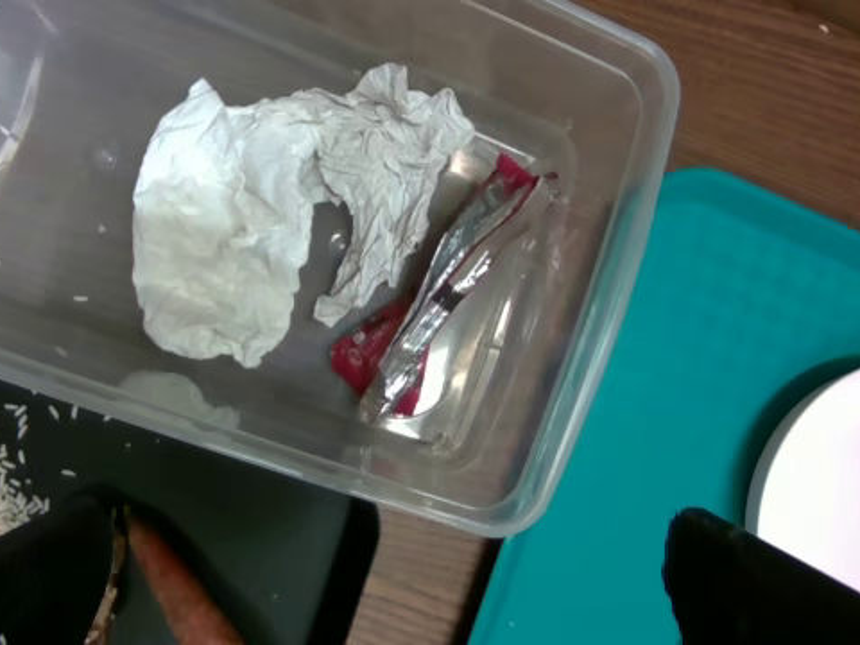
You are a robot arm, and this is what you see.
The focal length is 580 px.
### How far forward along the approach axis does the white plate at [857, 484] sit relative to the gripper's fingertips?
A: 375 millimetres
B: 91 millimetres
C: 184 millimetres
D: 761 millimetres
C

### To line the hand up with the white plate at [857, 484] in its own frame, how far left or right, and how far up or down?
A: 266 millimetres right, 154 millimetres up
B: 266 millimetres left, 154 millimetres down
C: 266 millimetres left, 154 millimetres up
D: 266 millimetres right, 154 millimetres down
D

